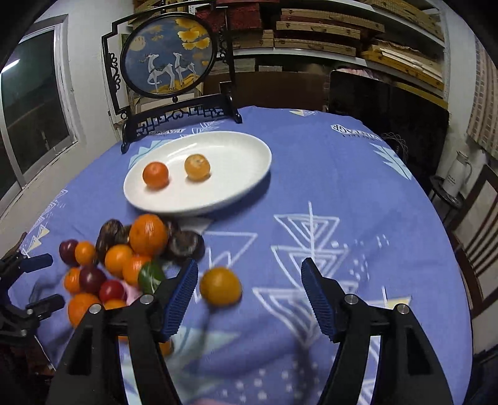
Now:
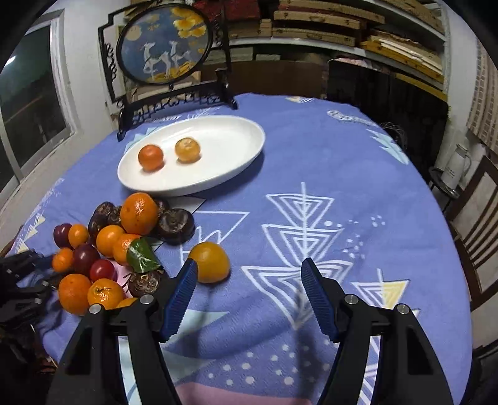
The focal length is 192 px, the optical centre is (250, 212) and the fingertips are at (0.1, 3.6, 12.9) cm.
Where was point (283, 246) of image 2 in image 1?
[292, 268]
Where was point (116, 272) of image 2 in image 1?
[125, 292]
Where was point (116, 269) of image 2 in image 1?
[126, 289]
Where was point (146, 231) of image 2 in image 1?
[156, 253]
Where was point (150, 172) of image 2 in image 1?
[156, 190]
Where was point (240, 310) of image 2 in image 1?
[252, 331]
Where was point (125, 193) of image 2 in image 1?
[132, 212]
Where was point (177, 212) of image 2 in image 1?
[187, 234]
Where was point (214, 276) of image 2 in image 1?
[226, 299]
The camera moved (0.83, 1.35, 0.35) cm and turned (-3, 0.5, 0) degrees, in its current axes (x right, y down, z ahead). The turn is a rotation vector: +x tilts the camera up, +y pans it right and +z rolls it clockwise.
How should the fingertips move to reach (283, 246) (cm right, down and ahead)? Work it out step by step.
In image 1: (292, 268)
Lens distortion: too large to triangulate
Depth ≈ 18.9 cm
Right of the camera ≈ 3.3 cm
Down from the camera ≈ 3.5 cm
Offset = (right, down, depth) − fingertips = (3.3, 3.5, 18.9) − (0.1, 3.6, 12.9) = (3.2, -0.1, 6.0) cm
Between the fingers? no
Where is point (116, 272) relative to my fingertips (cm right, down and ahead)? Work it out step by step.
In image 1: (125, 292)
Lens distortion: too large to triangulate
Depth ≈ 16.3 cm
Right of the camera ≈ -14.5 cm
Down from the camera ≈ 6.5 cm
Offset = (right, down, depth) − fingertips = (-14.5, 6.5, 16.3) − (0.1, 3.6, 12.9) = (-14.6, 2.9, 3.4) cm
Between the fingers? no
